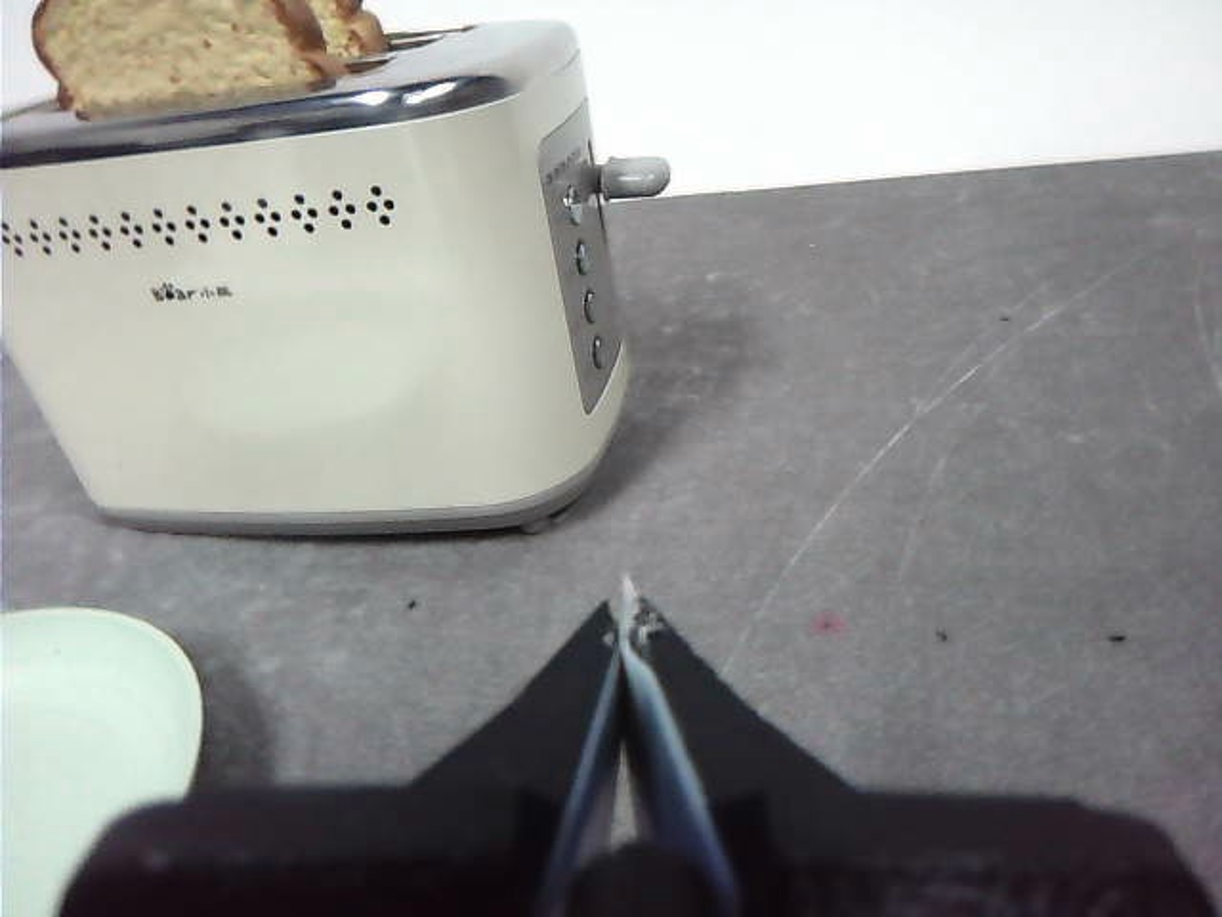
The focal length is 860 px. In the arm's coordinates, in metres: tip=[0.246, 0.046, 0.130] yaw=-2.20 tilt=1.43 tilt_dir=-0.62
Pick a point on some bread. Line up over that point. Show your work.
Bread: at (121, 56)
Going straight down, the gripper lands: below the picture
Gap right in the picture ≈ -0.167 m
Gap up in the picture ≈ 0.226 m
Picture right, in the arm's axes = (cos(yaw), sin(yaw)) = (cos(-2.20), sin(-2.20)) = (-0.589, -0.808)
Picture up, in the arm's axes = (-sin(yaw), cos(yaw)) = (0.808, -0.589)
Move = gap right × picture right + gap up × picture up = -0.167 × (-0.589, -0.808) + 0.226 × (0.808, -0.589) = (0.281, 0.002) m
New position = tip + move = (0.246, 0.046) + (0.281, 0.002) = (0.527, 0.048) m
Length of the move = √(0.281² + 0.002²) = 0.281 m
Lined up before the move (within 0.02 m)? 0.281 ≥ 0.02, so no
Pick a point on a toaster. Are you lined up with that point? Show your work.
Toaster: at (319, 310)
Going straight down, the gripper lands: below the picture
Gap right in the picture ≈ -0.109 m
Gap up in the picture ≈ 0.188 m
Picture right, in the arm's axes = (cos(yaw), sin(yaw)) = (cos(-2.20), sin(-2.20)) = (-0.589, -0.808)
Picture up, in the arm's axes = (-sin(yaw), cos(yaw)) = (0.808, -0.589)
Move = gap right × picture right + gap up × picture up = -0.109 × (-0.589, -0.808) + 0.188 × (0.808, -0.589) = (0.216, -0.023) m
New position = tip + move = (0.246, 0.046) + (0.216, -0.023) = (0.462, 0.023) m
Length of the move = √(0.216² + (-0.023)²) = 0.217 m
Lined up (within 0.02 m)? 0.217 ≥ 0.02, so no
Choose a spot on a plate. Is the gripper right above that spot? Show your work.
Plate: at (100, 692)
Going straight down, the gripper lands: below the picture
Gap right in the picture ≈ -0.198 m
Gap up in the picture ≈ 0.123 m
Picture right, in the arm's axes = (cos(yaw), sin(yaw)) = (cos(-2.20), sin(-2.20)) = (-0.589, -0.808)
Picture up, in the arm's axes = (-sin(yaw), cos(yaw)) = (0.808, -0.589)
Move = gap right × picture right + gap up × picture up = -0.198 × (-0.589, -0.808) + 0.123 × (0.808, -0.589) = (0.216, 0.088) m
New position = tip + move = (0.246, 0.046) + (0.216, 0.088) = (0.462, 0.134) m
Length of the move = √(0.216² + 0.088²) = 0.233 m
Lined up (within 0.02 m)? 0.233 ≥ 0.02, so no
